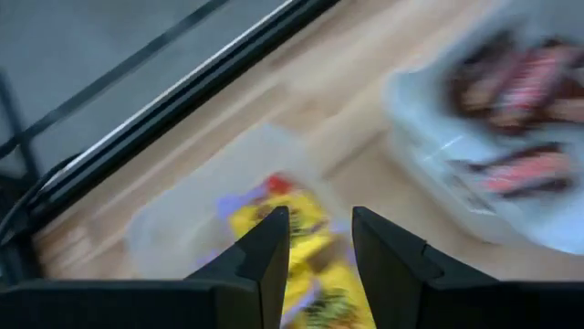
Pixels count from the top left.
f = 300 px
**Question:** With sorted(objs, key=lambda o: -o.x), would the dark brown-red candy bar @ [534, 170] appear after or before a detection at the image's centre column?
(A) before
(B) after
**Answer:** A

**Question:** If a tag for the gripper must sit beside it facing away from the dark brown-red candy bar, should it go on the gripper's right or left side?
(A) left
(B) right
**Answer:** A

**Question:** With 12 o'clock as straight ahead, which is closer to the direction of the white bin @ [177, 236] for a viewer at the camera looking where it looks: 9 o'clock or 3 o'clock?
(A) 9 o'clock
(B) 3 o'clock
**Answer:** A

